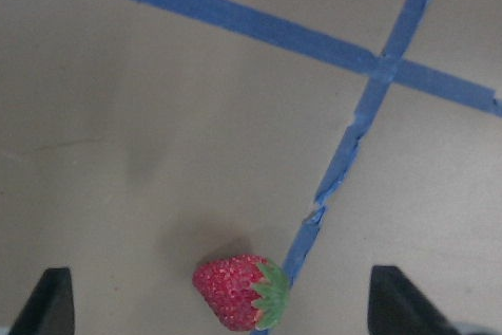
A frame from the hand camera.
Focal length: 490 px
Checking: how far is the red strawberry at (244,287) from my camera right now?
The red strawberry at (244,287) sits about 19.5 centimetres away.
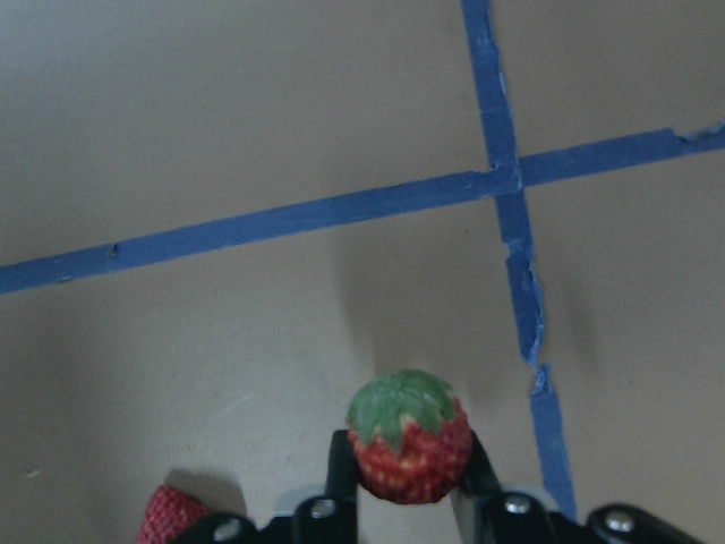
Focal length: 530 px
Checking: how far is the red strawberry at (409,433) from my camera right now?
The red strawberry at (409,433) sits about 12.9 centimetres away.
